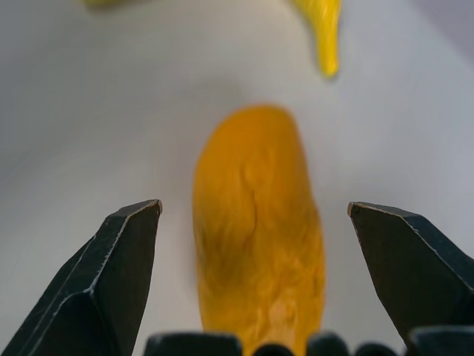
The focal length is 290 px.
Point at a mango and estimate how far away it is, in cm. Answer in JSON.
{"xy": [255, 237], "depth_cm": 10.3}
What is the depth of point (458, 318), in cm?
6.0
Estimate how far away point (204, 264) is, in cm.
11.0
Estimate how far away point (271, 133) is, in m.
0.112
